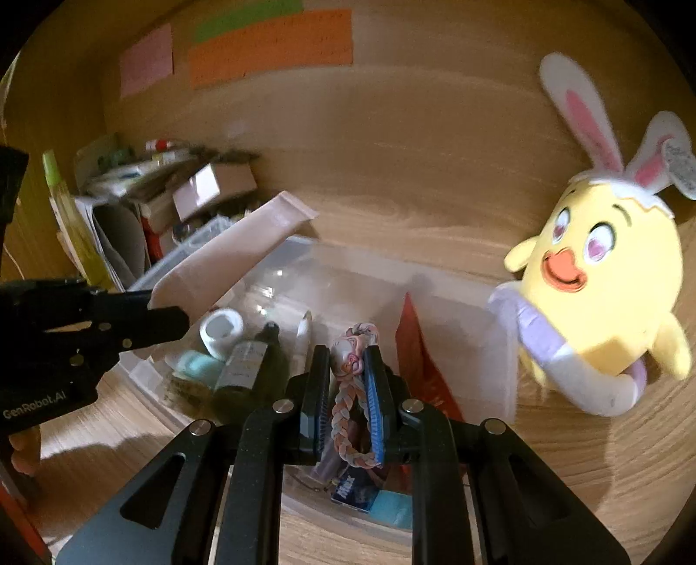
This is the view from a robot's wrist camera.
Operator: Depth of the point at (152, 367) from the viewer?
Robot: Maybe 0.183 metres.
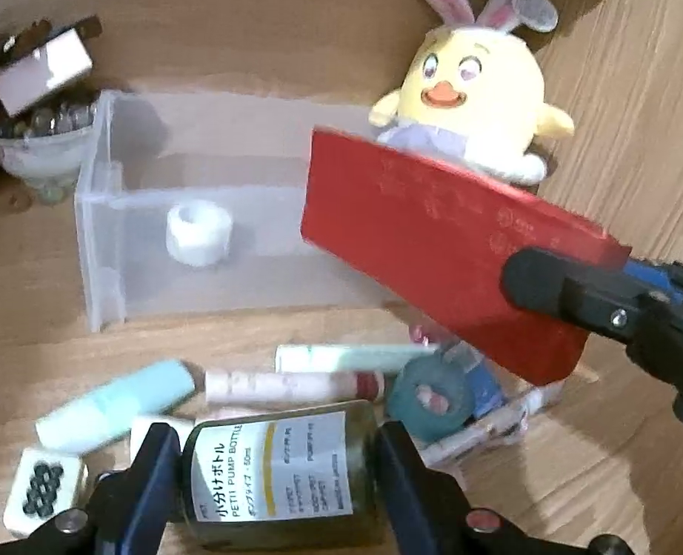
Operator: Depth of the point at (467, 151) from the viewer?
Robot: Maybe 0.368 metres.
